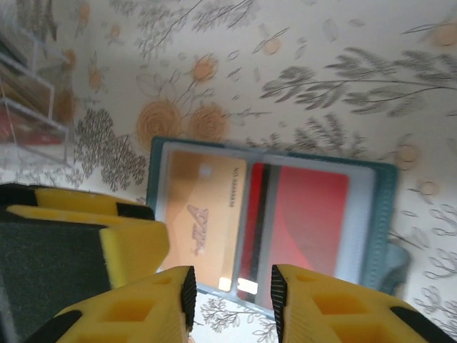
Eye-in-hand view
Projected onto the approach axis, the distance from the fingertips to the card holder near (x=294, y=192) comes to 6.7 cm.
Projected onto the approach axis, the distance from the fingertips to the tan-orange card near (x=205, y=184) comes to 9.2 cm.
The left-right offset of the tan-orange card near (x=205, y=184) with respect to the end effector is 1.7 cm left.
The card holder near (x=294, y=192) lies to the gripper's right.
